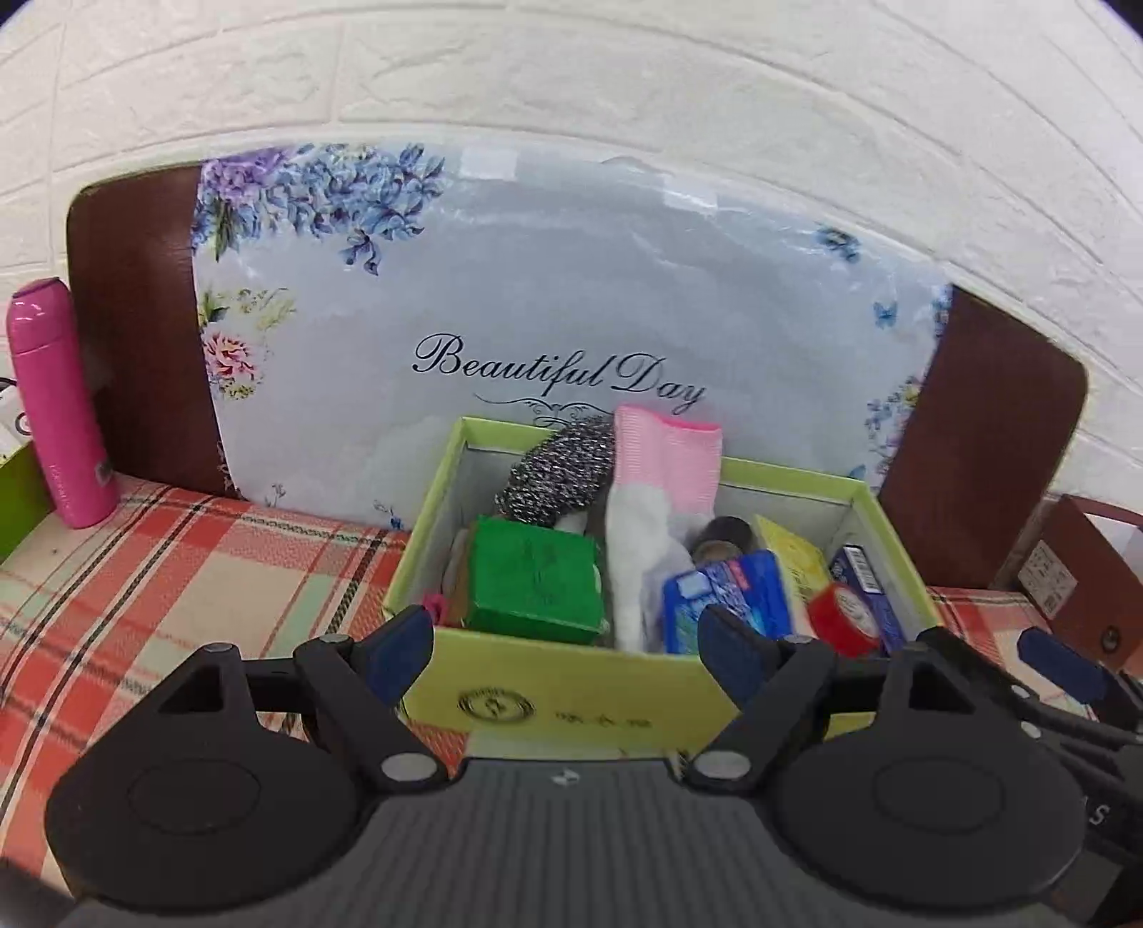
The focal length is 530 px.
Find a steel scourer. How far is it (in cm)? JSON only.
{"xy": [565, 465], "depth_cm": 29.4}
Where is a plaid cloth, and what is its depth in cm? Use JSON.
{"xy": [179, 572], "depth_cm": 28.7}
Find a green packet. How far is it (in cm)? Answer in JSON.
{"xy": [533, 579], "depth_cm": 24.6}
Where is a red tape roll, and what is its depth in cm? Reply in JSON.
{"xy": [844, 614], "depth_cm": 24.3}
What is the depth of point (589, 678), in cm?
20.7
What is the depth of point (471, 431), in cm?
32.5
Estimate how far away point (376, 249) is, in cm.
26.3
